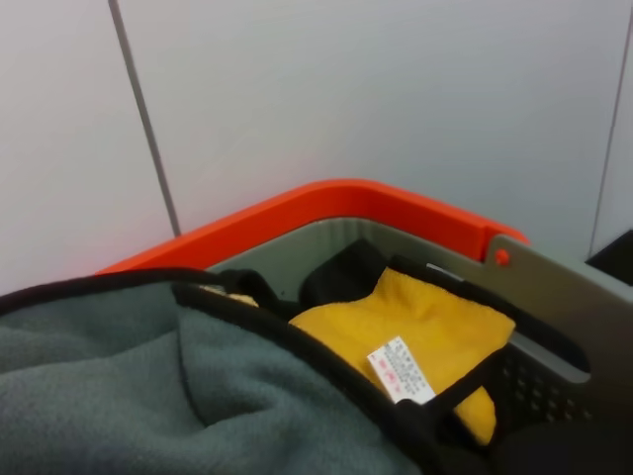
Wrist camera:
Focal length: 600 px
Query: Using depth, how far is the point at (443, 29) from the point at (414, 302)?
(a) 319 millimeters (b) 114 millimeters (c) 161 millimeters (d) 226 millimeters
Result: (c)
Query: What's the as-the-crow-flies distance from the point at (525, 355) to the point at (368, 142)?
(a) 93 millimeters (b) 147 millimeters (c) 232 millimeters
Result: (b)
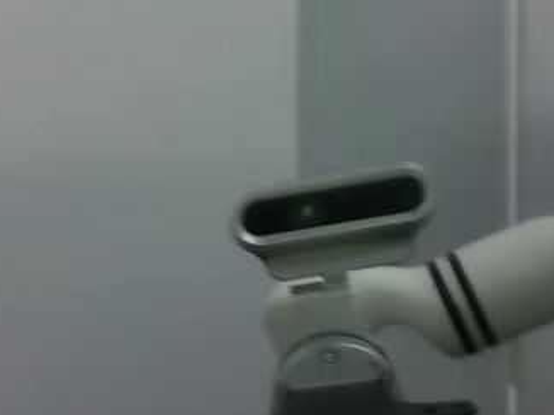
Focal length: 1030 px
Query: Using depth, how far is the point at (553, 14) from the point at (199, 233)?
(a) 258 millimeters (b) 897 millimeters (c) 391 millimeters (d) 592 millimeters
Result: (d)
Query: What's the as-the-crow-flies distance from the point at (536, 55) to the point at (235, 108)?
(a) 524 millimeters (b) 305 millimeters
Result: (a)
